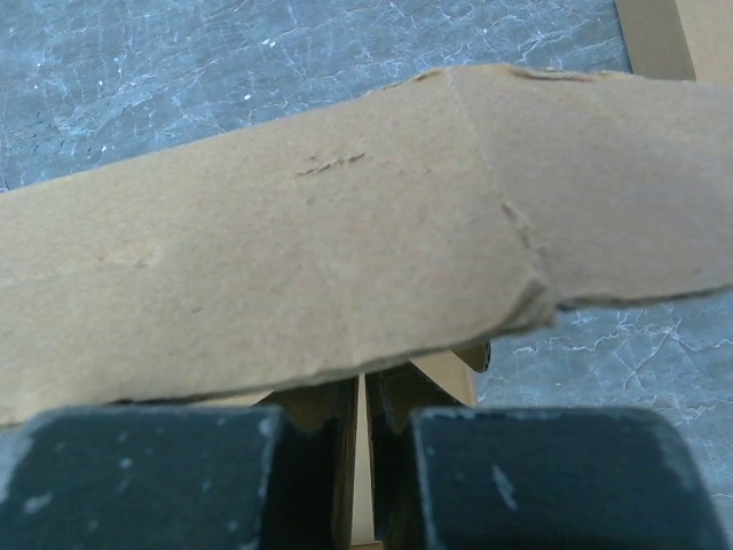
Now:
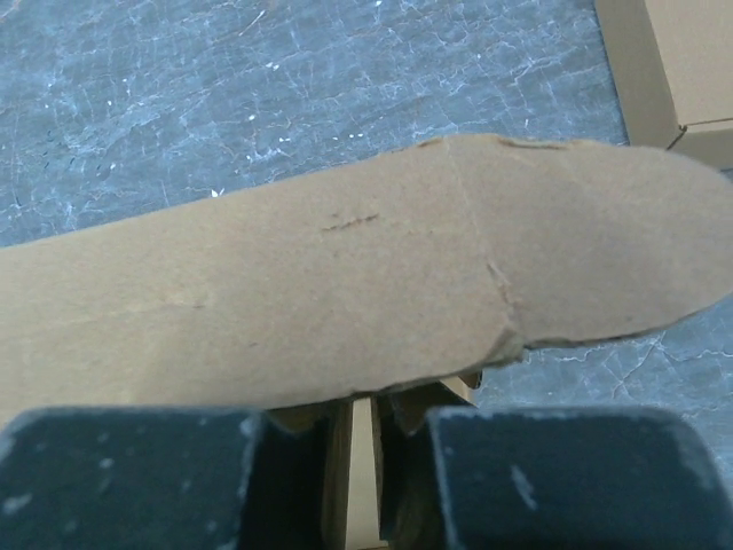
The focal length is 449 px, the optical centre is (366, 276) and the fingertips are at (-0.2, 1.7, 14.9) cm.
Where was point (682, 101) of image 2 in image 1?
[704, 72]
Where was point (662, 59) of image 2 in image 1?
[683, 27]
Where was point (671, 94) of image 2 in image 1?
[693, 65]
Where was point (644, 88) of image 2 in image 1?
[662, 61]
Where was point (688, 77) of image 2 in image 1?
[712, 45]
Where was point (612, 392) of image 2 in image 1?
[623, 383]
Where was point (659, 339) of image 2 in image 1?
[673, 328]
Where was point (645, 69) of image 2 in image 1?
[663, 39]
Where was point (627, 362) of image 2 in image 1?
[639, 352]
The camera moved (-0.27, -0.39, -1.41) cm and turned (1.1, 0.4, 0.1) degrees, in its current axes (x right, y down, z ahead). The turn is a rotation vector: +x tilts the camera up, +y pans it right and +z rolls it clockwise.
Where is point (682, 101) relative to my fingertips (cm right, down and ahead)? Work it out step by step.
Same point in image 1: (704, 72)
Lens distortion: small
Corrected for the turn = (704, 72) rotated by (-1.1, -0.4, -0.1) degrees = (696, 83)
Parallax in y = 83 - 101 = -18 px
Pixels from centre = 83 - 276 = -193 px
Depth = (focal length * move down - pixels from centre * move ahead) / parallax = (449 * (-0.39) - (-193) * (-1.41)) / (-18) = (-175.11 - 272.13) / (-18) = -447.24 / (-18) = 24.8 cm
Right of the camera: about 17.7 cm
Down from the camera: about -9.8 cm
Offset = (right, down, depth) - fingertips = (17.7, -9.8, 24.8) - (-0.2, 1.7, 14.9) = (17.9, -11.5, 9.9) cm
Would the fingertips close on that exact spot? no
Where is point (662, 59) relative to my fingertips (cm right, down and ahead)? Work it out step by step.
Same point in image 1: (683, 27)
Lens distortion: small
Corrected for the turn = (683, 27) rotated by (-1.1, -0.4, -0.1) degrees = (675, 39)
Parallax in y = 39 - 59 = -20 px
Pixels from centre = 39 - 276 = -237 px
Depth = (focal length * move down - pixels from centre * move ahead) / parallax = (449 * (-0.39) - (-237) * (-1.41)) / (-20) = (-175.11 - 334.17) / (-20) = -509.28 / (-20) = 25.5 cm
Right of the camera: about 17.1 cm
Down from the camera: about -12.5 cm
Offset = (right, down, depth) - fingertips = (17.1, -12.5, 25.5) - (-0.2, 1.7, 14.9) = (17.3, -14.2, 10.6) cm
Would the fingertips close on that exact spot? no
